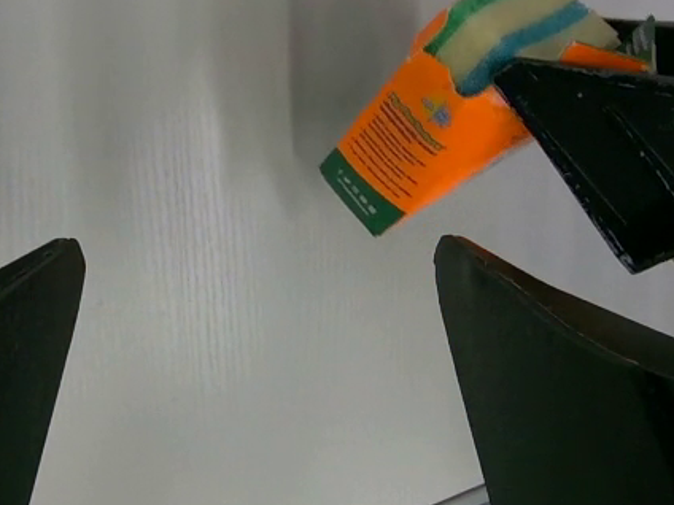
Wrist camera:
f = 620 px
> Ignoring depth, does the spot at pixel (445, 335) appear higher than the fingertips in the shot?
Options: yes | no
no
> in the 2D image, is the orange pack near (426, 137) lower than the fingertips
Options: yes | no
no
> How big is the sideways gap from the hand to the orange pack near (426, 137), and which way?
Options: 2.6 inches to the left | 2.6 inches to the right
2.6 inches to the right
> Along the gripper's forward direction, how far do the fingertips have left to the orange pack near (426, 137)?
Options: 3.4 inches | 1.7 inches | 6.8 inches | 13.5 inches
3.4 inches
